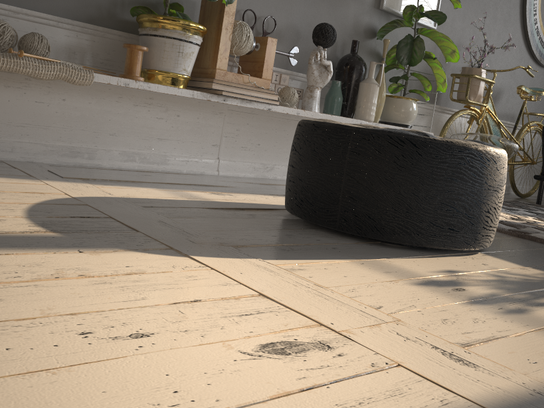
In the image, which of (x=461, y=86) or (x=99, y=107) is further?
(x=461, y=86)

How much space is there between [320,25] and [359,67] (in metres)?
0.36

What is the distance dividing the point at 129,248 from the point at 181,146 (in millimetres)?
1624

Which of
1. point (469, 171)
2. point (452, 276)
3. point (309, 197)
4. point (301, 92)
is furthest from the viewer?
point (301, 92)

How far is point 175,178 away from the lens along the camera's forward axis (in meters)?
2.56

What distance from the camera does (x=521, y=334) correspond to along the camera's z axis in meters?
1.09

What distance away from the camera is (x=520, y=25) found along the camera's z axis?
4633 millimetres

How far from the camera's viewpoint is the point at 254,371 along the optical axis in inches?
29.9

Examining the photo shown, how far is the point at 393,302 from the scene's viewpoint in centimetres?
117

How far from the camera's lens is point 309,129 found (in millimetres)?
1874

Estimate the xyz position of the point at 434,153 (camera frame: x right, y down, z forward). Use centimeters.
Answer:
(47, -14, 168)

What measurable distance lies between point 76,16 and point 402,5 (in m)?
2.12

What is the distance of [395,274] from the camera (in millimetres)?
1411

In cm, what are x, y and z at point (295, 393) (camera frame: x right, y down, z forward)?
(3, 23, 72)

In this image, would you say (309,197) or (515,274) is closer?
(515,274)

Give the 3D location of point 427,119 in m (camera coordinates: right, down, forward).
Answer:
(1.09, -0.59, 4.07)

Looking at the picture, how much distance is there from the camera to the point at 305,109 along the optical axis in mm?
3070

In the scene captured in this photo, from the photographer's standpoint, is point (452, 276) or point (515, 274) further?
point (515, 274)

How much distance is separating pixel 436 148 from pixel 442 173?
7cm

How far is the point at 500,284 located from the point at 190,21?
1566mm

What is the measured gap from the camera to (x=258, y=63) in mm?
2763

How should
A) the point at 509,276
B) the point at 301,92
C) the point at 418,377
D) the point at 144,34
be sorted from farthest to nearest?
1. the point at 301,92
2. the point at 144,34
3. the point at 509,276
4. the point at 418,377

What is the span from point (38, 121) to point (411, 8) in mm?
2339
